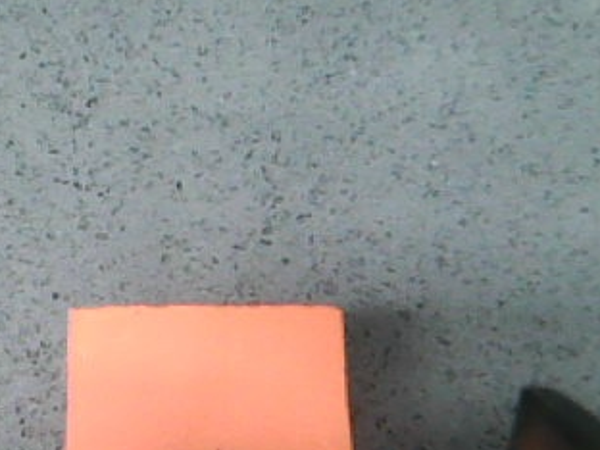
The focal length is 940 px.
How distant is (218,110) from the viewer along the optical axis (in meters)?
0.295

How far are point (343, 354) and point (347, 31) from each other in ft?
0.463

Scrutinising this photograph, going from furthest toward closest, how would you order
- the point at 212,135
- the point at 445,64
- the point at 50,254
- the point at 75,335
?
the point at 445,64, the point at 212,135, the point at 50,254, the point at 75,335

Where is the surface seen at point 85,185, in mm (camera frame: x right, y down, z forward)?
(-64, -12, 279)

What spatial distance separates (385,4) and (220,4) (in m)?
0.055

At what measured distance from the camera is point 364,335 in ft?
0.893

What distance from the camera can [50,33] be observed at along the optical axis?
298 millimetres

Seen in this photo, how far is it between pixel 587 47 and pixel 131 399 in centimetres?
20.4

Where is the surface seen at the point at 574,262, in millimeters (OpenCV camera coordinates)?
(80, 11, 290)

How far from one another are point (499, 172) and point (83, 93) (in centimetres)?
13.1

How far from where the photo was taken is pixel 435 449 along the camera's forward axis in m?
0.262

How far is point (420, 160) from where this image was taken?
0.974ft

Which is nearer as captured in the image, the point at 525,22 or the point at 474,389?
the point at 474,389

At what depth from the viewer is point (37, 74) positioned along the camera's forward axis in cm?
29.2

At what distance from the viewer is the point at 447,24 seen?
12.55 inches

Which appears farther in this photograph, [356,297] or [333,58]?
[333,58]

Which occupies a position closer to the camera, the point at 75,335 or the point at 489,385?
the point at 75,335

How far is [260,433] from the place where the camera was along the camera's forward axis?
19.5 centimetres

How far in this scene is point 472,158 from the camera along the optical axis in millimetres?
300

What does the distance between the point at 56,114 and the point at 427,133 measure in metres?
0.116

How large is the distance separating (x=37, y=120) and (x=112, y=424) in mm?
126

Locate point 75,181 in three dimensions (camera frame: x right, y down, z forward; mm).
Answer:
(-67, -13, 279)

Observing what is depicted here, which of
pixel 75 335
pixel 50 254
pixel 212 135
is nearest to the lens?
pixel 75 335
